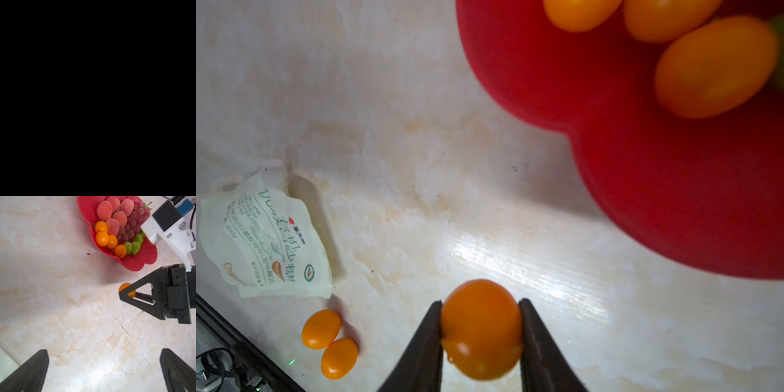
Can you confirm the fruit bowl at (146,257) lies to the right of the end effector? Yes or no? yes
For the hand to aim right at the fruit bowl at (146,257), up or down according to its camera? up
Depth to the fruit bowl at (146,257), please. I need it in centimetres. approximately 33.3 centimetres
